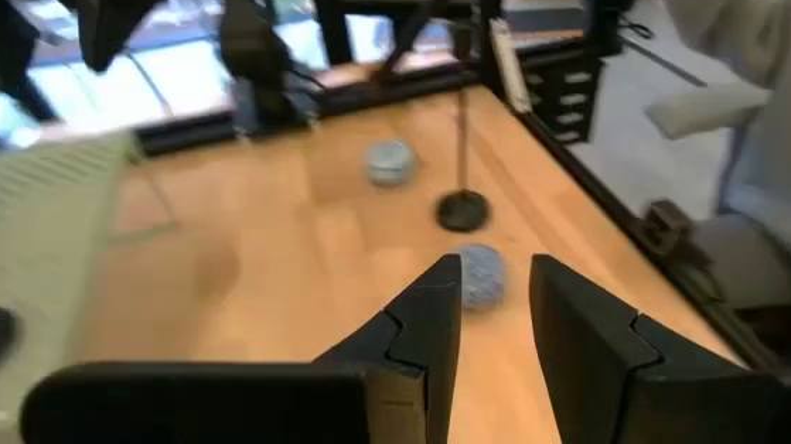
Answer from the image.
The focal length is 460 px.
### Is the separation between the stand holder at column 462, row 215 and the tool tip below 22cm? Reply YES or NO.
NO.

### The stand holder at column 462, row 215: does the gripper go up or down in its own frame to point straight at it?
Down.

